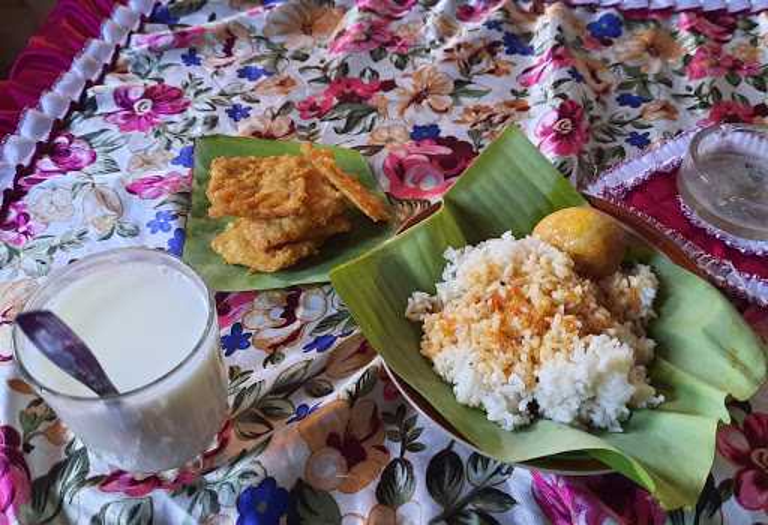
From the viewpoint of this photo, the glass of white drink at (134, 356) is 0.50 meters away.
The crispy fried snack at (282, 206) is approximately 0.06 meters in width.
From the camera's viewpoint, the farther of the crispy fried snack at (282, 206) and the spoon in glass at (65, 350) is the crispy fried snack.
Side to side, the width of the glass of white drink at (134, 356) is about 0.08 meters.
The overall length of the crispy fried snack at (282, 206) works out to 0.08 meters.
The small banana leaf plate at (291, 273) measures 0.11 meters across.
